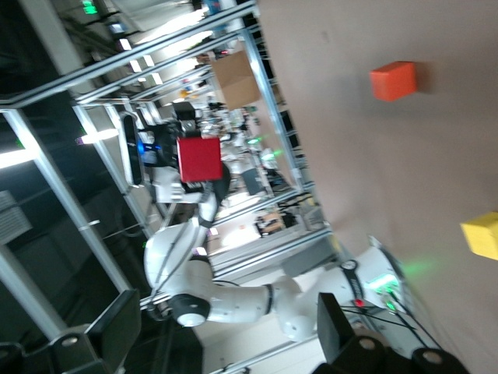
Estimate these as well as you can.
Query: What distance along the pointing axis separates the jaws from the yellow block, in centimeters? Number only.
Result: 24.3
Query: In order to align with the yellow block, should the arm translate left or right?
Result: right
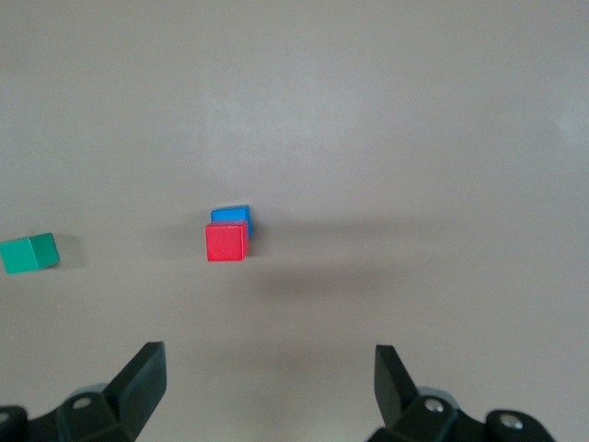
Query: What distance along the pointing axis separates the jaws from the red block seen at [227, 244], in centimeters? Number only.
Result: 31.1
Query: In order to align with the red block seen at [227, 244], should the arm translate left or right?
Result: left
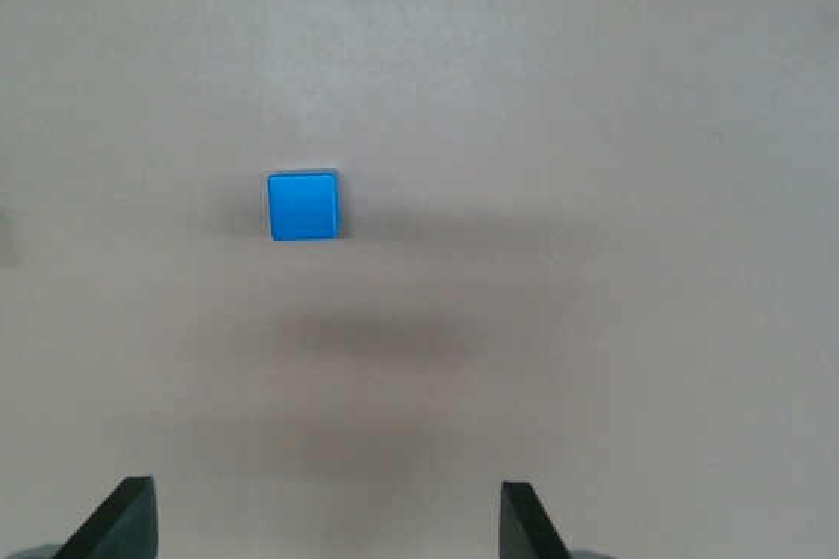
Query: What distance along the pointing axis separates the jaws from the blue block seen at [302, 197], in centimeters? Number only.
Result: 29.3
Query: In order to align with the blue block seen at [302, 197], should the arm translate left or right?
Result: left
